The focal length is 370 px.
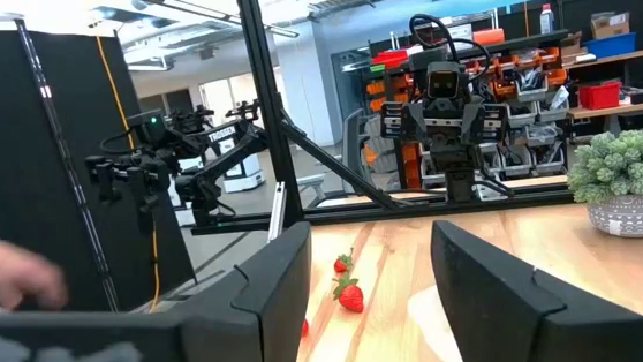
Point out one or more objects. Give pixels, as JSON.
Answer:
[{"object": "person", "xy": [10, 268]}]

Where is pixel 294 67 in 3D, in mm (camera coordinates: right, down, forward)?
(-378, -1603, 5248)

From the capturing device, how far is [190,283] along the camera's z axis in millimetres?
2807

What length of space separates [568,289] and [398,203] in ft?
2.319

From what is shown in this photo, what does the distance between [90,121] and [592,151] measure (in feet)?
8.163

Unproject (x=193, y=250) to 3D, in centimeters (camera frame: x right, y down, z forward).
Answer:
(-115.9, 62.9, 342.2)

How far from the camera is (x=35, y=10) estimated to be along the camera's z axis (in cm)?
305.6

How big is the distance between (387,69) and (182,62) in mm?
3372

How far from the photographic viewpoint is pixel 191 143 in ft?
2.687

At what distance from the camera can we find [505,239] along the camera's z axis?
1.893 feet

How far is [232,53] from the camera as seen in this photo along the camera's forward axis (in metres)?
4.768

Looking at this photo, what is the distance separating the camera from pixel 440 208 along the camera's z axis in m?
0.728

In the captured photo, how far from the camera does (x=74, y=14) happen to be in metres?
3.339

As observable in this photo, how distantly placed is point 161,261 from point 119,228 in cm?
39.8

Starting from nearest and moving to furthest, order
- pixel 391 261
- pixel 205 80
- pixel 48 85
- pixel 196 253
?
pixel 391 261
pixel 48 85
pixel 196 253
pixel 205 80

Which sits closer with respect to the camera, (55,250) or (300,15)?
(55,250)

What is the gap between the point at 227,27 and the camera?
4.712 meters

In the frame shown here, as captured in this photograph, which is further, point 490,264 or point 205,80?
point 205,80
